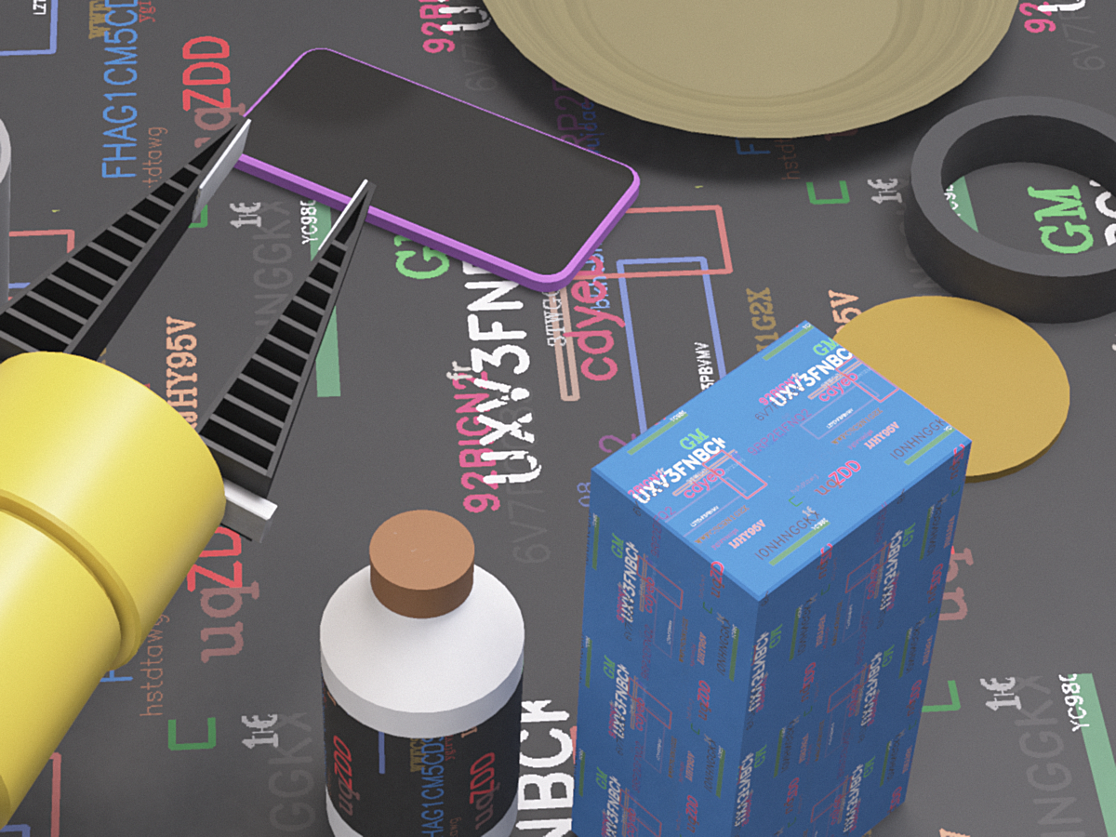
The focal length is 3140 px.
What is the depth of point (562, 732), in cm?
100.8
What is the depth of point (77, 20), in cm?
124.0
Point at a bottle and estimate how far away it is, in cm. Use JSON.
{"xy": [422, 689], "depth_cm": 90.4}
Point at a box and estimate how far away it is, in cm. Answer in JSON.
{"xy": [764, 604], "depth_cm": 83.2}
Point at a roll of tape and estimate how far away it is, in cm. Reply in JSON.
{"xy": [989, 260], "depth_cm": 112.8}
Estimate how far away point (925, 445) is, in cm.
86.7
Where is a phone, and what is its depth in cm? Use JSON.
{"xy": [437, 169], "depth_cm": 117.6}
